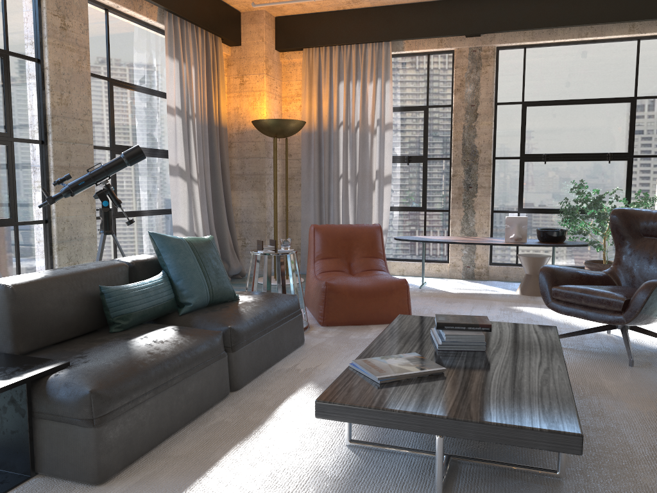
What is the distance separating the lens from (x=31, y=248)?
14.5 feet

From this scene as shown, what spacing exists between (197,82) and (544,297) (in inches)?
166

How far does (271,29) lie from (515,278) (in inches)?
166

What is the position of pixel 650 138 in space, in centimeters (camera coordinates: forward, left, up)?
(615, -348, 116)

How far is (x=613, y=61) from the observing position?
6191mm

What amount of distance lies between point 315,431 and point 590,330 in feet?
7.65

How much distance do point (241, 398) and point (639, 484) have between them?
180 centimetres

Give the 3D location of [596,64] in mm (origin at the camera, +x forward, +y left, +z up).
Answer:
(6244, -2940, 1996)

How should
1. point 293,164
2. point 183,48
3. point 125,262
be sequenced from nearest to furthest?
point 125,262 → point 183,48 → point 293,164

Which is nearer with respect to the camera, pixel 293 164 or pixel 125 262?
pixel 125 262

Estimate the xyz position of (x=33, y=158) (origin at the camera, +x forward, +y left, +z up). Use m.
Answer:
(4.41, 2.29, 0.68)

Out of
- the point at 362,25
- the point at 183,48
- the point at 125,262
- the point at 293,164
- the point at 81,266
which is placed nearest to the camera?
the point at 81,266

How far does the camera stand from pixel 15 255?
4.29 m

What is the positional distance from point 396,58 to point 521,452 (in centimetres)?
556

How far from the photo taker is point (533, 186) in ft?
21.6

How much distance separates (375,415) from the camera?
2.00 metres

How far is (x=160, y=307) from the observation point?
3.04 m

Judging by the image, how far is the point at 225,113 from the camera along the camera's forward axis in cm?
672

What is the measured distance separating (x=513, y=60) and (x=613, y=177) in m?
1.73

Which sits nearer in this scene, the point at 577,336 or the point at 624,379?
the point at 624,379

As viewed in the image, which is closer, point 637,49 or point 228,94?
point 637,49

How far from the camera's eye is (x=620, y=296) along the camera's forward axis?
3476 millimetres

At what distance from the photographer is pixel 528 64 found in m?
6.46
